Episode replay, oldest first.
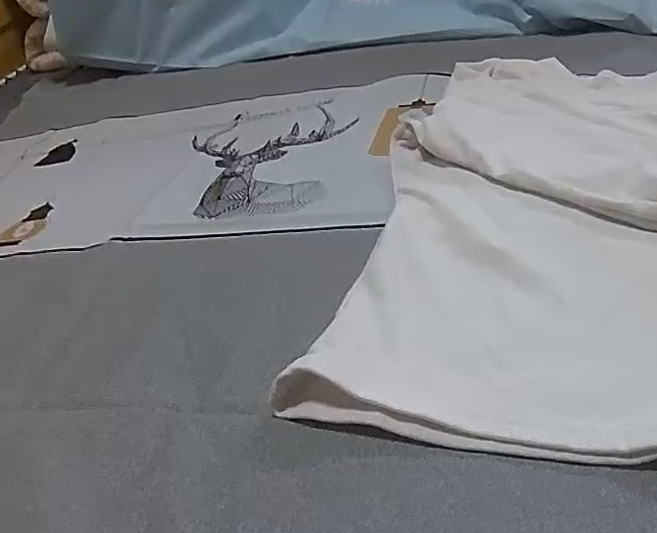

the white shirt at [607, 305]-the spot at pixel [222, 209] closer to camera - the white shirt at [607, 305]
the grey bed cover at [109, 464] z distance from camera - 16.4 inches
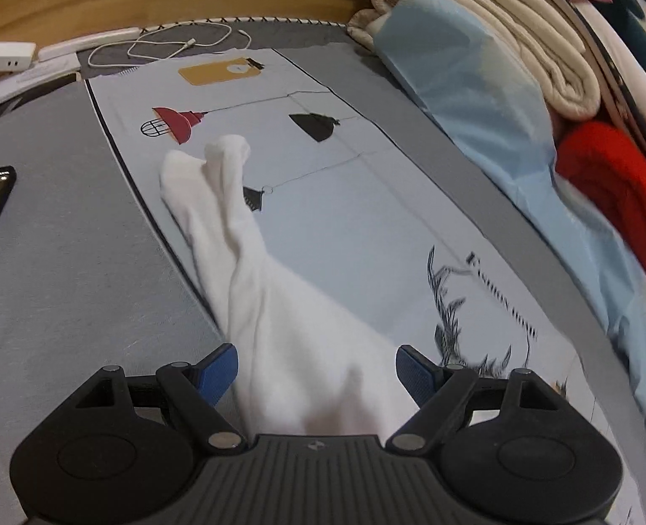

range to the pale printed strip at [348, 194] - 12.0 inches
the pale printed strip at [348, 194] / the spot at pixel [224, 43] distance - 14.8 inches
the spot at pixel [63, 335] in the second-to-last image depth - 21.4 inches
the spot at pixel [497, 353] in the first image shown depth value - 16.2 inches
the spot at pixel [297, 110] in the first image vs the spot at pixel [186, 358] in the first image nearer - the spot at pixel [186, 358] in the first image
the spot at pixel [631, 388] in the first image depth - 14.4 inches
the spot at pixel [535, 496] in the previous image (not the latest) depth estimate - 13.0 inches
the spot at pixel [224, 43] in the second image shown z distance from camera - 16.4 inches
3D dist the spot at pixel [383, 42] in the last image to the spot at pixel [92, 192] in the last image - 22.0 inches
